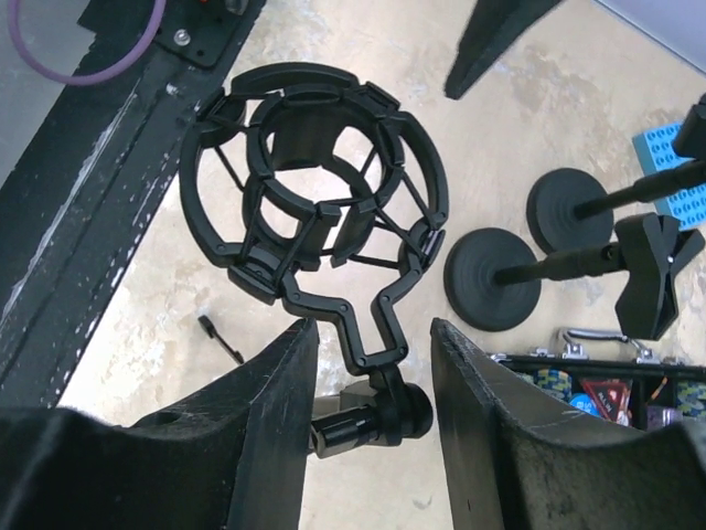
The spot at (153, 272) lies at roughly 42.8 centimetres from the camera.
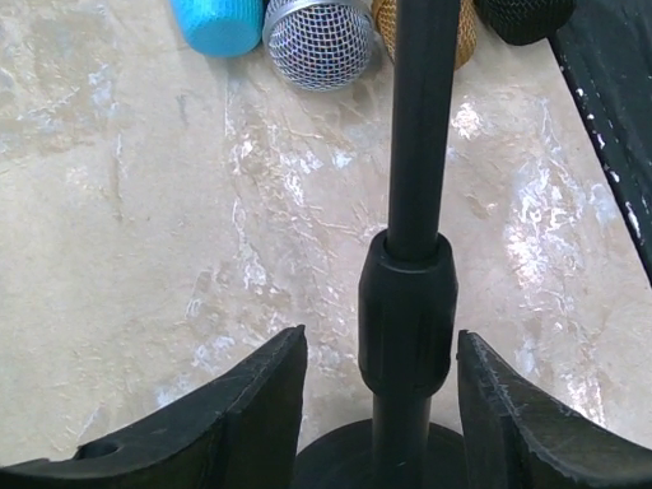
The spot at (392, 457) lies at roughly 13.8 centimetres from the camera.
